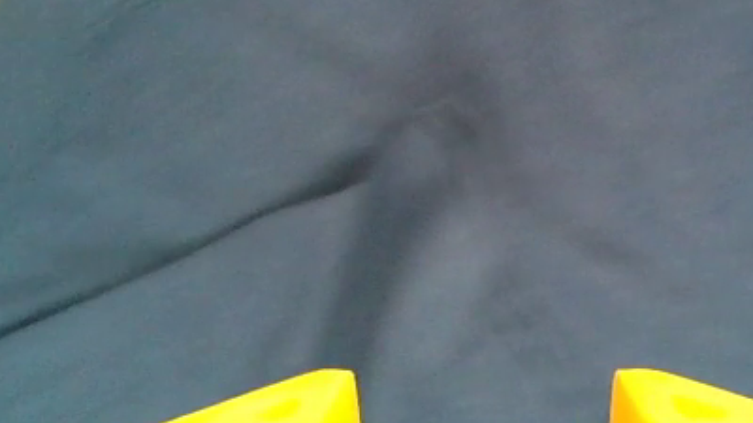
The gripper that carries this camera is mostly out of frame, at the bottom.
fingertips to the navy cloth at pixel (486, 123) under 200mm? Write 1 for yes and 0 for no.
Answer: 1
